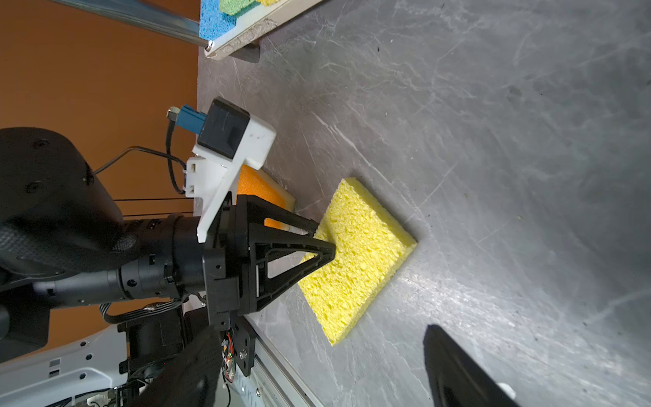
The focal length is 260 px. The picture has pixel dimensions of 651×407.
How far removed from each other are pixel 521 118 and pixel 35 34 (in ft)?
2.47

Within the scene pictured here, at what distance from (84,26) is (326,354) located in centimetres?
70.5

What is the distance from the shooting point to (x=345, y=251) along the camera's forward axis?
21.9cm

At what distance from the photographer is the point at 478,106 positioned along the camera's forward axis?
154mm

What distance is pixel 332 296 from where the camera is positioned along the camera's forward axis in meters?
0.23

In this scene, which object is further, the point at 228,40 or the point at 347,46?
the point at 228,40

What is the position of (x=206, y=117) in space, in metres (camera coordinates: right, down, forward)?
(-0.077, -0.052, 0.162)

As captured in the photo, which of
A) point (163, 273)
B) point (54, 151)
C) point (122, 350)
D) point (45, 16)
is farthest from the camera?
point (45, 16)

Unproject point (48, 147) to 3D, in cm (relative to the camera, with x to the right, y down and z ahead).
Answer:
(-14.3, -2.7, 12.8)

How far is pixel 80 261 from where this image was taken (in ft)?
0.46

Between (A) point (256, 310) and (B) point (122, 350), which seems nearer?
(A) point (256, 310)

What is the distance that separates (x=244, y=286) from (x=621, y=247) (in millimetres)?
207

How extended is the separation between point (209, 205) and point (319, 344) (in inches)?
7.19

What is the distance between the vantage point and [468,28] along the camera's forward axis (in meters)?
0.16

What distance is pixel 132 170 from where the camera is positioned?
0.58m

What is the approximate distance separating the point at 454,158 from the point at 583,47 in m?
0.07

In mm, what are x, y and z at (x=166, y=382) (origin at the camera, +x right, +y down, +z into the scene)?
(-42, 44, 69)

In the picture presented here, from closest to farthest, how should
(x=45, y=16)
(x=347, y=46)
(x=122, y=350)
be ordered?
(x=347, y=46), (x=122, y=350), (x=45, y=16)

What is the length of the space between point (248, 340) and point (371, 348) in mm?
232

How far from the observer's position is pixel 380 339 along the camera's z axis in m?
0.21

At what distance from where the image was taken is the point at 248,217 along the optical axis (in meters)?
0.20

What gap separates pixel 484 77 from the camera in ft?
0.49
